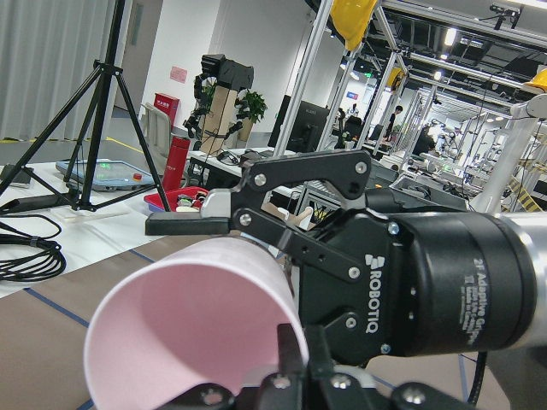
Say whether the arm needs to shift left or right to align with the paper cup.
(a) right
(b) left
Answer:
(b) left
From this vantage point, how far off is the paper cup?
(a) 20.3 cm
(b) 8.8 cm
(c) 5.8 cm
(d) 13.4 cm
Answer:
(a) 20.3 cm
